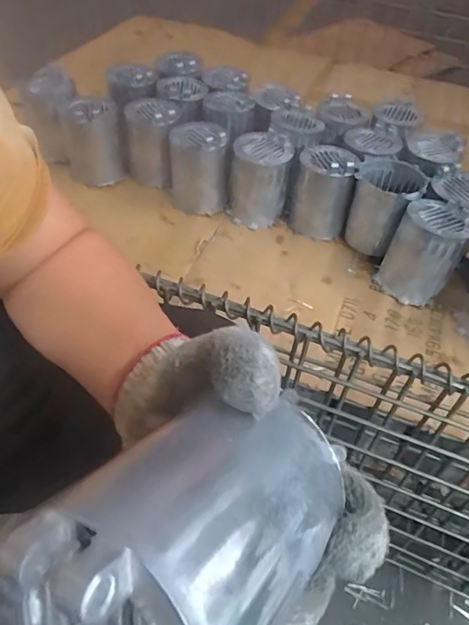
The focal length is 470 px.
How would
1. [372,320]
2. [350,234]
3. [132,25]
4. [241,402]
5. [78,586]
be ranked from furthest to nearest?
[132,25], [350,234], [372,320], [241,402], [78,586]

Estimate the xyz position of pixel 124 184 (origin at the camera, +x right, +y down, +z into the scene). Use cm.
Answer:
(-17.8, -20.9, 75.3)

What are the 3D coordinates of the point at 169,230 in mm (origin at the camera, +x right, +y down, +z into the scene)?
(-97, -124, 700)

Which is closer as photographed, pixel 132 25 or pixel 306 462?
pixel 306 462

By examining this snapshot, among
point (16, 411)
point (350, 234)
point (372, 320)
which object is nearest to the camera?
point (16, 411)

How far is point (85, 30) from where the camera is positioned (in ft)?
3.900

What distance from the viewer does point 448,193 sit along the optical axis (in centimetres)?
61.4

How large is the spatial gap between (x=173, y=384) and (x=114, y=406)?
6.8cm

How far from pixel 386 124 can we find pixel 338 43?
2.153ft

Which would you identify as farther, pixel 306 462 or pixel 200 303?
pixel 200 303

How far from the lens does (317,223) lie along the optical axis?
699 mm

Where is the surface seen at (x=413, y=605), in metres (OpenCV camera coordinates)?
(0.277, 0.450, 0.745)

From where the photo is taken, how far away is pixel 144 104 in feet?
2.356

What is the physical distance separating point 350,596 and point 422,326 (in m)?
0.456

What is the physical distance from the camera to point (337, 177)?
0.629 meters

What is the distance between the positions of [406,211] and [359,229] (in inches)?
3.59

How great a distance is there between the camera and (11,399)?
1.539 ft

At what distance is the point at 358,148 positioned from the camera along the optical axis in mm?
671

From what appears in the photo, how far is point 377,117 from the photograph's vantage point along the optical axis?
75.5 centimetres

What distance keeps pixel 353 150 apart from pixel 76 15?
0.927 metres

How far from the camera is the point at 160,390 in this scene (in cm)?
26.1

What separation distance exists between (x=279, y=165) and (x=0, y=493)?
1.627ft

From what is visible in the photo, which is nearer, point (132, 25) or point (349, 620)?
point (349, 620)
